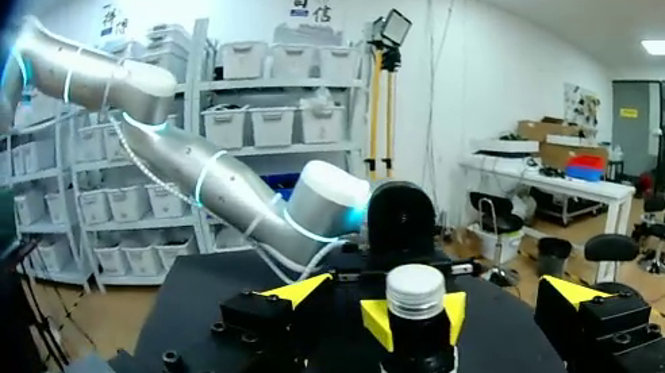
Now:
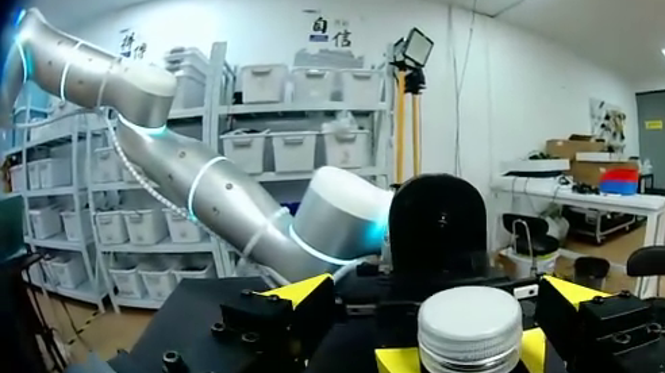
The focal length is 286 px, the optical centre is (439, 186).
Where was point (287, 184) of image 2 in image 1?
[266, 158]
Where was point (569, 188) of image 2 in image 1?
[536, 170]
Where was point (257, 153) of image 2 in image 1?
[237, 128]
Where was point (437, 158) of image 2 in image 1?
[409, 134]
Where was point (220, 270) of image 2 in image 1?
[202, 244]
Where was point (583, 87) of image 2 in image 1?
[559, 71]
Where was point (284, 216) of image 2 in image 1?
[279, 202]
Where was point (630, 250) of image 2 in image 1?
[591, 235]
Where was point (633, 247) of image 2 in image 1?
[594, 232]
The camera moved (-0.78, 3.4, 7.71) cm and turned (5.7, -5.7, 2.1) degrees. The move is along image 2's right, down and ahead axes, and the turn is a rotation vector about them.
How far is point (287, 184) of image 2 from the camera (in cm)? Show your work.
In image 1: (266, 158)
Lens distortion: too large to triangulate
Depth by eye: about 172.2 cm
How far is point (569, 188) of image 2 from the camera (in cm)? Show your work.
In image 1: (536, 170)
Lens distortion: too large to triangulate
Depth by eye: about 185.9 cm
